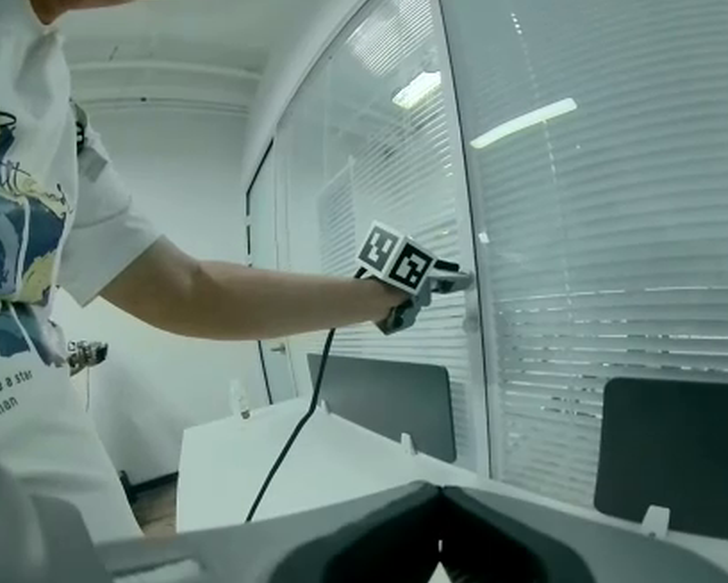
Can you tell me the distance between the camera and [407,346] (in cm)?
67.0

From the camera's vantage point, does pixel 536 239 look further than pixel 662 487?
Yes

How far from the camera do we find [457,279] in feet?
1.438

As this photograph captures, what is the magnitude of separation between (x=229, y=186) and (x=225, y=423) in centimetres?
214.8

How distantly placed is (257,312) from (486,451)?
19.63 inches

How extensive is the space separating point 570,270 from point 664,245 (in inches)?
5.83

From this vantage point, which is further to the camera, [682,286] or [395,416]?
[395,416]

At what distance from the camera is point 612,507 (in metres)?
0.207

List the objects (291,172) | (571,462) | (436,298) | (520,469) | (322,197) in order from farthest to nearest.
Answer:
(291,172)
(322,197)
(436,298)
(520,469)
(571,462)

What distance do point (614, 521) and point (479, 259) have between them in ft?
1.765

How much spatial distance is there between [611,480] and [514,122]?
25.67 inches

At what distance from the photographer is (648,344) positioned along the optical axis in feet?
0.771

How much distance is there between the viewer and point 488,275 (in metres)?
0.482

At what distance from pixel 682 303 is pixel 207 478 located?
110.4cm

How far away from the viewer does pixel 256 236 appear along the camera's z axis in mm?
2089

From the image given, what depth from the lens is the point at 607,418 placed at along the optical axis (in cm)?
24.9

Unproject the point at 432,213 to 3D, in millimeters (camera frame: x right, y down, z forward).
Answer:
(147, -180, 600)

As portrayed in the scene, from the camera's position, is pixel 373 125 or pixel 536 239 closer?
pixel 536 239

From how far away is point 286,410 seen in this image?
1194 millimetres

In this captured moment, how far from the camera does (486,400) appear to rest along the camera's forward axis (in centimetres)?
46.4

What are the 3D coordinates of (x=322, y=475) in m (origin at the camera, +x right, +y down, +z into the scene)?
(-0.129, 0.447, 0.593)

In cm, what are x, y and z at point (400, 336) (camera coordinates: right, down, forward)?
(9.2, 11.4, 69.1)

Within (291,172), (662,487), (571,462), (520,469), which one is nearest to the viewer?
(662,487)
